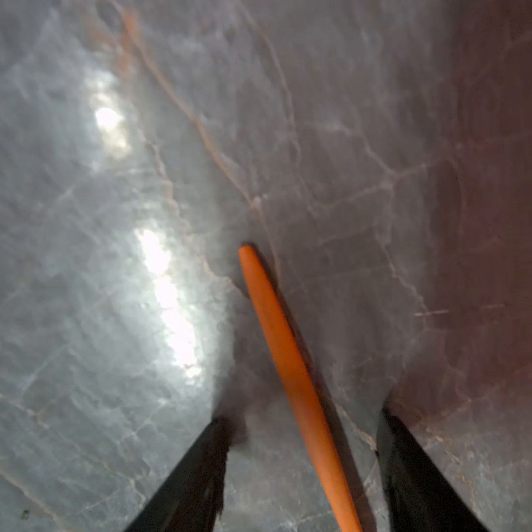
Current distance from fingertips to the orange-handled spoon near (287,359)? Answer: The distance from the fingertips to the orange-handled spoon near (287,359) is 0.031 m.
